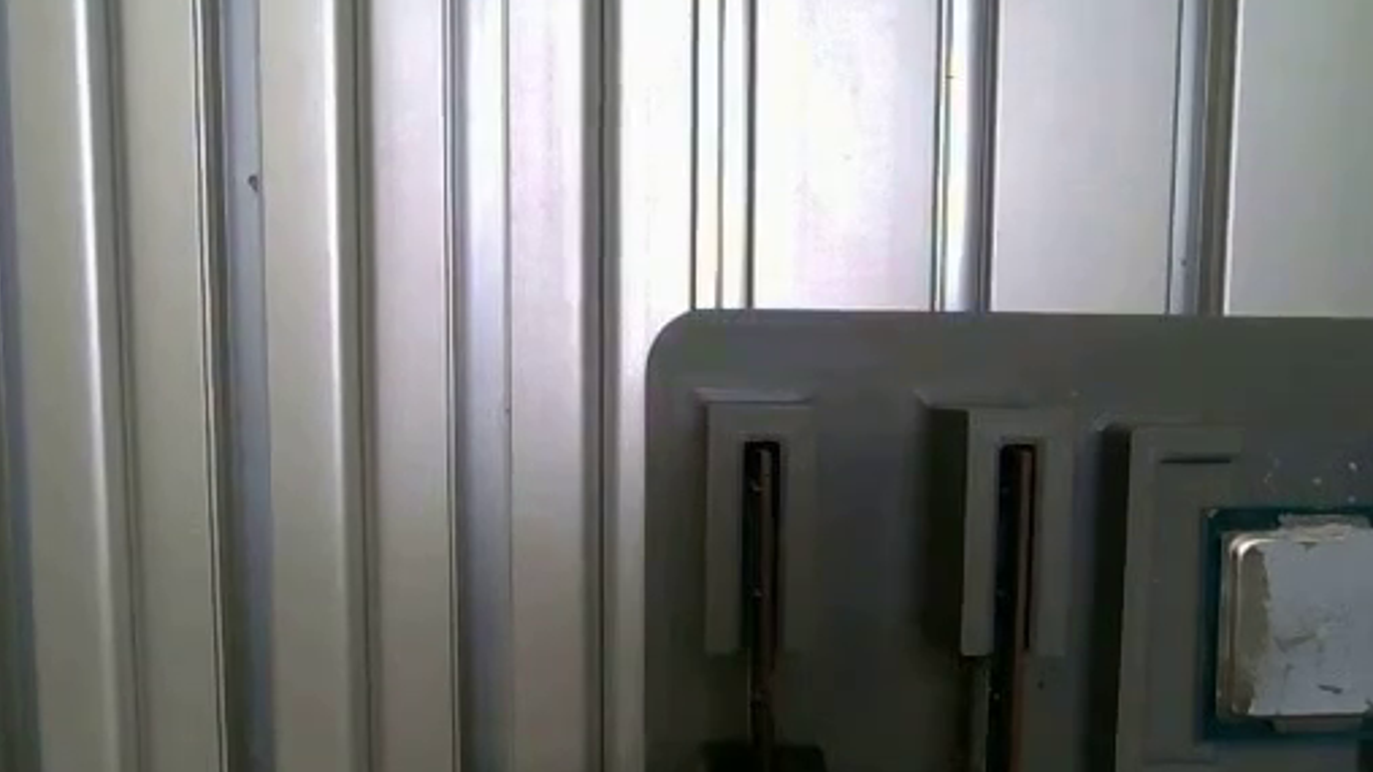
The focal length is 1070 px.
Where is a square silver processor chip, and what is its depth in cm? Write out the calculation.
Position in the image: (1322, 594)
Edge pixels: (1320, 728), (1325, 519)
Size in the image = √((1325 - 1320)² + (728 - 519)²) = 209 px
Actual size ≈ 3.2 cm
Depth = focal length × actual size / size in the image = 1070 × 3.2 / 209 = 16.4 cm
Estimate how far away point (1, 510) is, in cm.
17.5
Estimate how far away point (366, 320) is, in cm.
17.3
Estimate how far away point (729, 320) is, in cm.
16.7
